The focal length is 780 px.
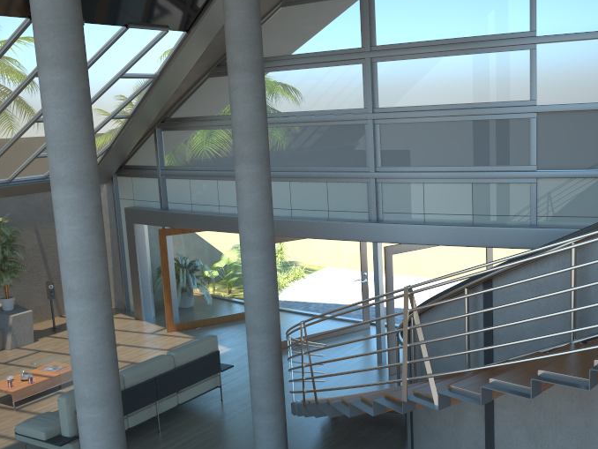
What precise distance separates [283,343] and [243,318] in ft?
7.56

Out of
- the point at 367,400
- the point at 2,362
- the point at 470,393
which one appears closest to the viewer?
the point at 470,393

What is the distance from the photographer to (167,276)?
14.7m

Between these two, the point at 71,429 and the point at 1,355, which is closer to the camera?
the point at 71,429

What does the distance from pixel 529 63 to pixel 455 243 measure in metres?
2.64

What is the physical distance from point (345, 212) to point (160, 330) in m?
4.86

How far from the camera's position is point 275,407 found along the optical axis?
858 cm

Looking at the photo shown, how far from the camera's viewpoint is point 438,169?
11.3m

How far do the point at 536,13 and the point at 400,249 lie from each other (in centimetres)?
376

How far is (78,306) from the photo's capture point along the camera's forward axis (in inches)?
254

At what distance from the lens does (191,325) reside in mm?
15034

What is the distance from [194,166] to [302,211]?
2.63 m

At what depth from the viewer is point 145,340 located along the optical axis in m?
14.4

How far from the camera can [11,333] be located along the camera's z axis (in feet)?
47.0

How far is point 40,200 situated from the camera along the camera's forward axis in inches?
636

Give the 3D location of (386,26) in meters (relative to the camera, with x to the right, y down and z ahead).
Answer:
(1.28, -2.87, 11.46)

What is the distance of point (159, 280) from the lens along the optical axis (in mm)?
17542

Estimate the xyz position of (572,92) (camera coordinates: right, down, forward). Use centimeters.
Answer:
(361, -174, 1021)

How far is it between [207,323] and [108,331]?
8.66 m

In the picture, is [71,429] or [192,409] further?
[192,409]

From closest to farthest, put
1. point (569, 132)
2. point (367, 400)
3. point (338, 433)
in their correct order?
point (367, 400), point (338, 433), point (569, 132)

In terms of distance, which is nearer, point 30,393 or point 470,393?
point 470,393

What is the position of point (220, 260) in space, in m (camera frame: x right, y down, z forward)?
(-1.50, 0.70, 15.18)
